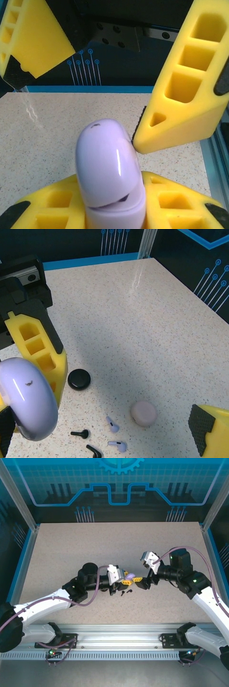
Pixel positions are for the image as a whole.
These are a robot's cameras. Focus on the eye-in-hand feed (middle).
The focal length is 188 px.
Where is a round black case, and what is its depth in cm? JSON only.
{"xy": [79, 379], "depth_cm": 39.1}
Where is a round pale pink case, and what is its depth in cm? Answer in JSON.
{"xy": [144, 412], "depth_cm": 36.1}
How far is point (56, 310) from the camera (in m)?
0.546
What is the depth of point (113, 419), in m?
0.365
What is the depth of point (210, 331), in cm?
55.3
